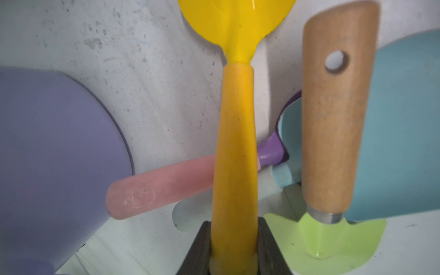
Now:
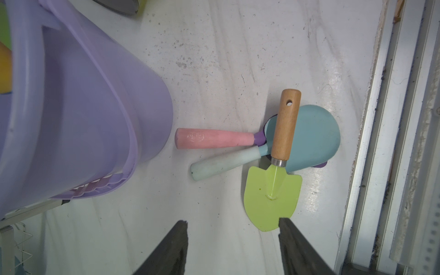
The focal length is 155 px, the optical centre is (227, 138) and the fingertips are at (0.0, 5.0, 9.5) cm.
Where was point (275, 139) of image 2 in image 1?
[307, 169]
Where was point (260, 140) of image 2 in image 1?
[274, 155]
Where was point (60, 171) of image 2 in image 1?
out of view
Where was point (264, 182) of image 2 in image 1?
[299, 238]
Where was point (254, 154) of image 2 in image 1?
[267, 190]
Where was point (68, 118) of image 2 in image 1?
out of view
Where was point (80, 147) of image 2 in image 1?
out of view
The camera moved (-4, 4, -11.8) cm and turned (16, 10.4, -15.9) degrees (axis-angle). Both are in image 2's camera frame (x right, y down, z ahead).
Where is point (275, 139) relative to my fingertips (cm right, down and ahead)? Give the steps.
Same point in image 1: (307, 169)
Lens distortion: small
With the camera's turn undone = (307, 169) rotated by (-16, -10.4, 15.9) degrees = (263, 232)
Shift in y = 232 − 139 = 93 px
Pixels from centre = 232 − 138 = 94 px
Depth = (focal length × move down − pixels from centre × move ahead) ÷ shift = (155 × 4 − 94 × (-11.8)) ÷ 93 = (620 − (-1109.2)) ÷ 93 = 1729.2 ÷ 93 = 18.6 cm
Right of the camera = (x − centre x) × depth ÷ focal length = (275 − 227) × 18.6 ÷ 155 = 5.8 cm
Down from the camera = (y − centre y) × depth ÷ focal length = (139 − 138) × 18.6 ÷ 155 = 0.1 cm
Offset = (right, down, depth) − fingertips = (5.8, 0.1, 18.6) − (0.0, 5.0, 9.5) = (5.8, -4.9, 9.1) cm
Between the fingers? no
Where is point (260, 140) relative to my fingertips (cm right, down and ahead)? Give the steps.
Same point in image 1: (274, 155)
Lens distortion: small
With the camera's turn undone = (274, 155) rotated by (-16, -10.4, 15.9) degrees = (234, 209)
Shift in y = 209 − 140 = 69 px
Pixels from centre = 209 − 138 = 71 px
Depth = (focal length × move down − pixels from centre × move ahead) ÷ shift = (155 × 4 − 71 × (-11.8)) ÷ 69 = (620 − (-837.8)) ÷ 69 = 1457.8 ÷ 69 = 21.1 cm
Right of the camera = (x − centre x) × depth ÷ focal length = (260 − 227) × 21.1 ÷ 155 = 4.5 cm
Down from the camera = (y − centre y) × depth ÷ focal length = (140 − 138) × 21.1 ÷ 155 = 0.3 cm
Offset = (right, down, depth) − fingertips = (4.5, 0.3, 21.1) − (0.0, 5.0, 9.5) = (4.5, -4.7, 11.6) cm
Between the fingers? no
